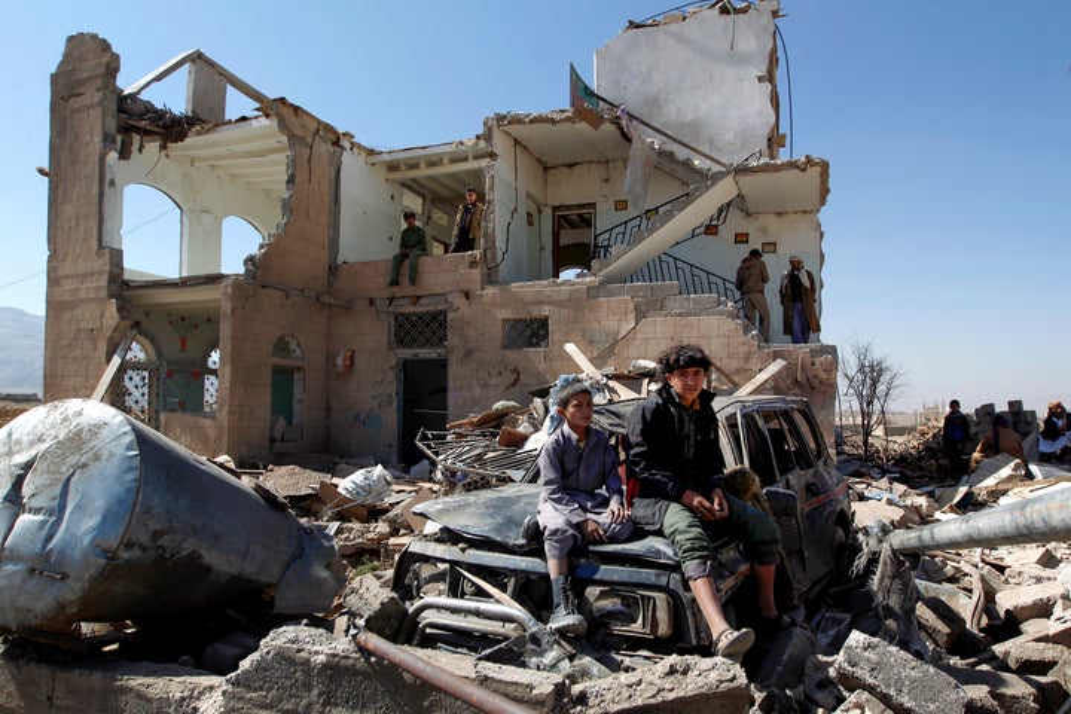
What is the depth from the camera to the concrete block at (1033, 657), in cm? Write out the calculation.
Edges: (1005, 651), (1070, 655)
True span parallel to the image plane ≈ 39.5 cm
Apparent span = √((1070 - 1005)² + (655 - 651)²) = 65 px
Focal length ≈ 730 px
Depth = focal length · true span / apparent span = 730 · 39.5 / 65 = 443.6 cm
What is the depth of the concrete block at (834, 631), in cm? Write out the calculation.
Edges: (832, 612), (832, 654)
True span parallel to the image plane ≈ 27.2 cm
Apparent span = 654 - 612 = 42 px
Depth = focal length · true span / apparent span = 730 · 27.2 / 42 = 472.8 cm
